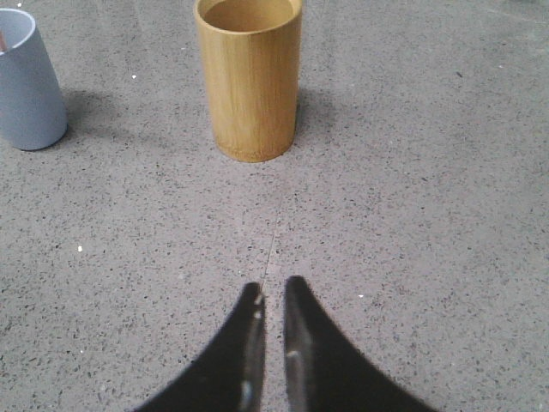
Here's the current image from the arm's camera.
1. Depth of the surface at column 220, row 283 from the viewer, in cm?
31.3 centimetres
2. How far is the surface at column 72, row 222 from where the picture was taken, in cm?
34.9 centimetres
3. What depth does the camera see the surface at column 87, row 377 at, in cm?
27.3 centimetres
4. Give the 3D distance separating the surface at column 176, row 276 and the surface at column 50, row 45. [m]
0.375 metres
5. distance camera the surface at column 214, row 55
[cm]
29.6 centimetres
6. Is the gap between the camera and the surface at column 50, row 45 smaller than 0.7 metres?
Yes
